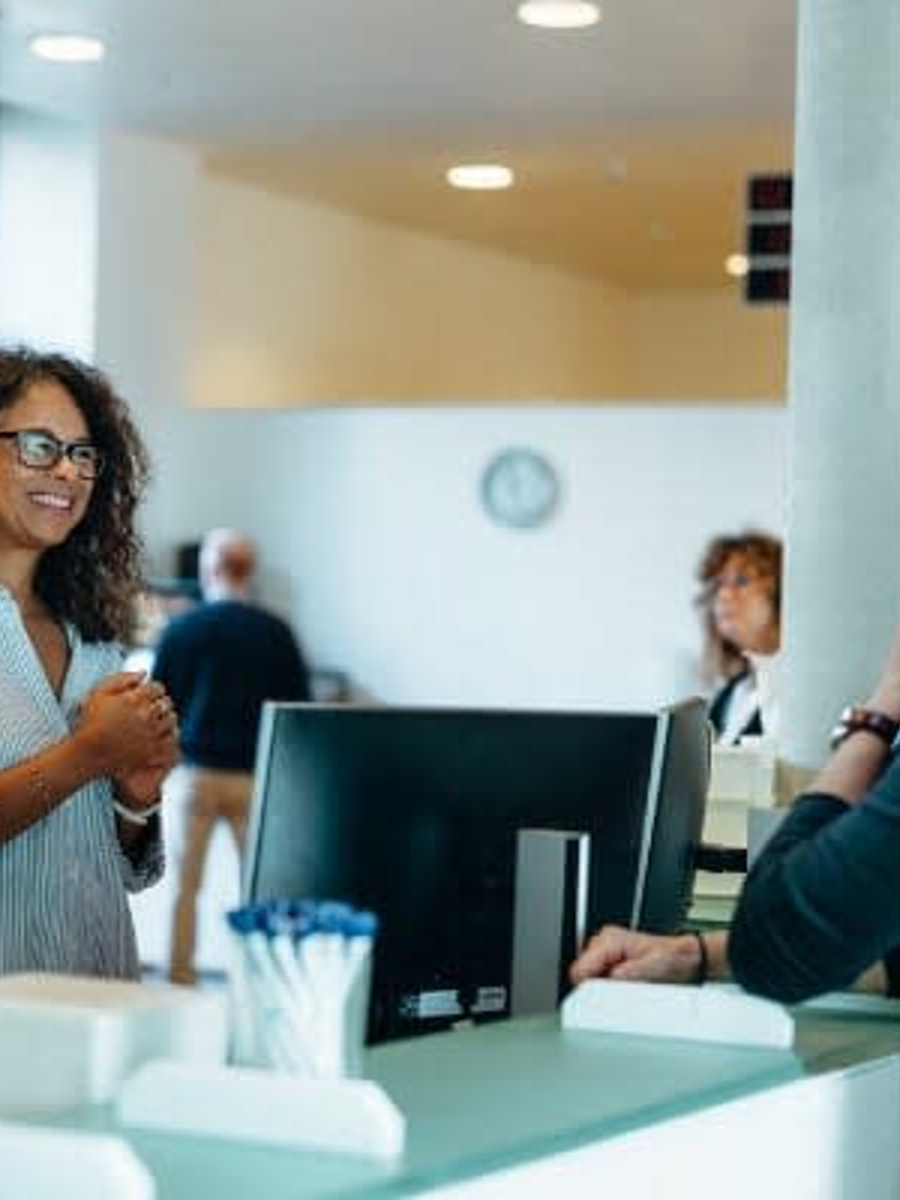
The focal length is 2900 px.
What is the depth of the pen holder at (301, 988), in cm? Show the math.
Endpoints: (301, 898), (301, 1075)
Real size ≈ 12.7 cm
Size in pixels = 1075 - 898 = 177 px
Depth = focal length * real size / size in pixels = 2900 * 12.7 / 177 = 208.1 cm
